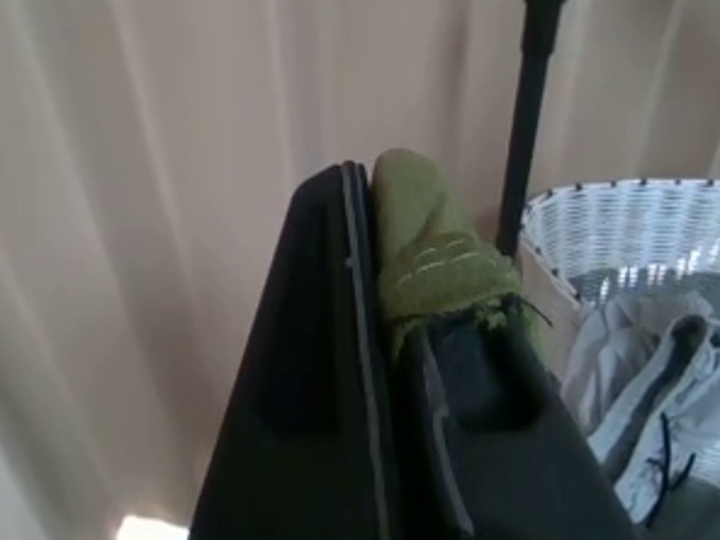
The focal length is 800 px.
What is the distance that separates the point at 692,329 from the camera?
0.699 metres

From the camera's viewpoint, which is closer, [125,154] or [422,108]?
[125,154]

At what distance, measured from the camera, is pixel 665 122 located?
1.152m

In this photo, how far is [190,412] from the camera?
3.239 feet

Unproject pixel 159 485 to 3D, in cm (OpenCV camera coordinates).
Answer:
(-26.3, 28.0, 103.9)

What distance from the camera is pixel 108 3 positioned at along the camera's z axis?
0.640 meters

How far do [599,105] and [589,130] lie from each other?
0.114 ft

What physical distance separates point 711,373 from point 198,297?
533 millimetres

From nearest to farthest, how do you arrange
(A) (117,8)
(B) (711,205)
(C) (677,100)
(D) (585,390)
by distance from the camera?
(A) (117,8) < (D) (585,390) < (B) (711,205) < (C) (677,100)

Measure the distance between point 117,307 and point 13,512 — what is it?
0.252 meters

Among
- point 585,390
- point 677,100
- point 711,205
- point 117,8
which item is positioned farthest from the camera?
point 677,100

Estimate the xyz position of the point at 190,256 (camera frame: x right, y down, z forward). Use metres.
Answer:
(-0.188, -0.016, 0.871)

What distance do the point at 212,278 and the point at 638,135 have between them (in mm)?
633

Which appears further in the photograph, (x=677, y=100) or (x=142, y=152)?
(x=677, y=100)

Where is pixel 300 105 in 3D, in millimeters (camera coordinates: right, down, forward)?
(-59, -159, 762)

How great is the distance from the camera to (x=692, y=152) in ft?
4.090

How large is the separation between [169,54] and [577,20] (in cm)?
47.4

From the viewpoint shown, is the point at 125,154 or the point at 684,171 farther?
the point at 684,171

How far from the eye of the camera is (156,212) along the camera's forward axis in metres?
0.802

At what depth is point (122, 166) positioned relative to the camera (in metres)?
0.722

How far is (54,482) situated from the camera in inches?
35.52

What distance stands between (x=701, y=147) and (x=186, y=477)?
905 millimetres

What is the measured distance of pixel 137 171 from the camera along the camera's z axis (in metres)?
0.748
